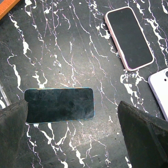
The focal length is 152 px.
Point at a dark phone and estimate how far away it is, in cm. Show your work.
Location: (59, 105)
Edges: (58, 88), (60, 121)
Apparent span = √((60 − 58)² + (121 − 88)²) = 33 px
Physical span ≈ 6.9 cm
Depth = focal length × physical span ÷ apparent span = 152 × 6.9 ÷ 33 = 31.8 cm
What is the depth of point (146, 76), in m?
0.360
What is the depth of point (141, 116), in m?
0.100
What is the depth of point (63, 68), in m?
0.334
